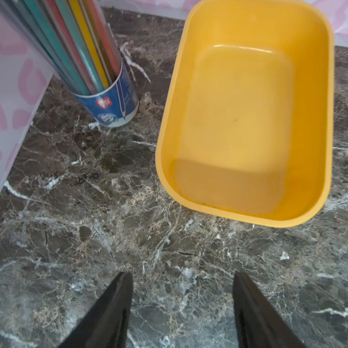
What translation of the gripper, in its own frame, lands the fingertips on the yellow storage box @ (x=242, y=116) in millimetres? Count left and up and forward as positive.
(-82, 27, 209)
